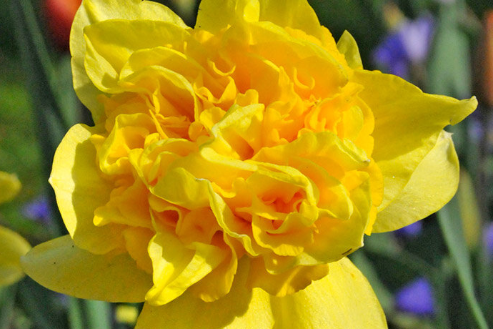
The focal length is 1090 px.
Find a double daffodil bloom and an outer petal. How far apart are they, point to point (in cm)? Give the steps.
Double daffodil bloom: pixel (238, 186), depth: about 27.3 cm
Outer petal: pixel (404, 124), depth: about 29.1 cm
Offset in the image plane: about 4.8 cm
Depth offset = 29.1 - 27.3 = 1.8 cm
Distance = sqrt(offset in the image plane^2 + depth offset^2) = sqrt(4.8^2 + 1.8^2) = 5.1 cm
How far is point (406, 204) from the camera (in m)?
0.296
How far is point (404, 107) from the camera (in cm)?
29.0
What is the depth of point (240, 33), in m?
0.283
